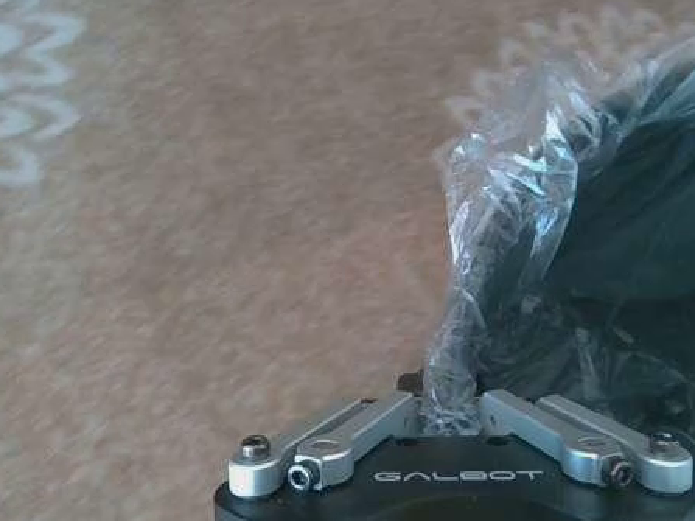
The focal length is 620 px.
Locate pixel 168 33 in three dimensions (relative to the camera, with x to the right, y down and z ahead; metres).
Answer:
(-0.160, -0.205, 0.563)

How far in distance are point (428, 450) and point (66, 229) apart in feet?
1.345

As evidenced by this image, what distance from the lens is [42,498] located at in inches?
16.13

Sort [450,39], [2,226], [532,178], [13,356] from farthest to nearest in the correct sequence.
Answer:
1. [450,39]
2. [2,226]
3. [13,356]
4. [532,178]

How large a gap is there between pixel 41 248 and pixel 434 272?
11.67 inches

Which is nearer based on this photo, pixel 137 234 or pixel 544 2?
pixel 137 234

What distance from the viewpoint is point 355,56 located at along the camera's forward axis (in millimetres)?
568

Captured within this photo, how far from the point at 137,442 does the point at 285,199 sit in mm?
208

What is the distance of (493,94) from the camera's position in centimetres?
56.2

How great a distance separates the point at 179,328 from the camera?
0.458 m

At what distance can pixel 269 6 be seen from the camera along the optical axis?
584 mm

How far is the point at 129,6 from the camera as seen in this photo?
1.875 ft

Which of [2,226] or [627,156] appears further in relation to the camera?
[2,226]

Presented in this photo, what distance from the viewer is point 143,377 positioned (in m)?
0.443

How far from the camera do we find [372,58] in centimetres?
56.8

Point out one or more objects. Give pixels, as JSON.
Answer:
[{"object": "clear bag", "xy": [506, 195]}]

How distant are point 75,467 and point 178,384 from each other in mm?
79

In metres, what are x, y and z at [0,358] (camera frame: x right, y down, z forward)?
(-0.235, 0.066, 0.442)
